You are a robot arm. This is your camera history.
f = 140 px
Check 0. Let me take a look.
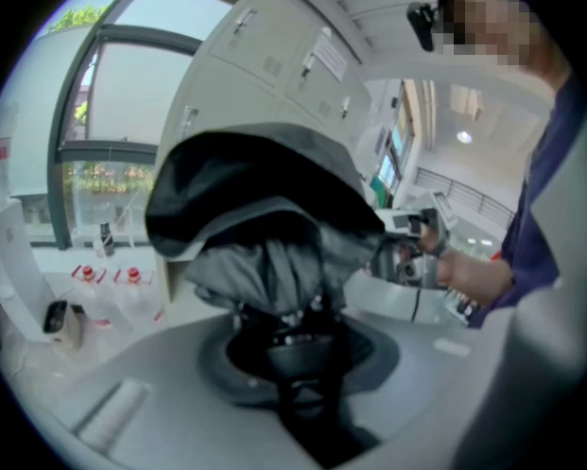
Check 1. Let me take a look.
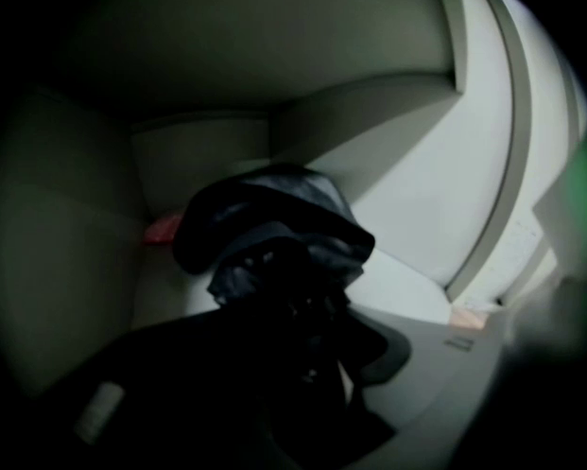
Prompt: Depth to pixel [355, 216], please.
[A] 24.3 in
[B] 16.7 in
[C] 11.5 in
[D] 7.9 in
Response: D

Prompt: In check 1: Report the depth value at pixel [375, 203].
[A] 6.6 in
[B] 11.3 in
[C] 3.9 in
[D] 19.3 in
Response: A

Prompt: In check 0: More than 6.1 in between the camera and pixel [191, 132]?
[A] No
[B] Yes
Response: B

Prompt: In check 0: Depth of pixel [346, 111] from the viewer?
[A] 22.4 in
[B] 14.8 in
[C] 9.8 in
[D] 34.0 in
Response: A

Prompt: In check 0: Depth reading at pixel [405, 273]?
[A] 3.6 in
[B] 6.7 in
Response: B

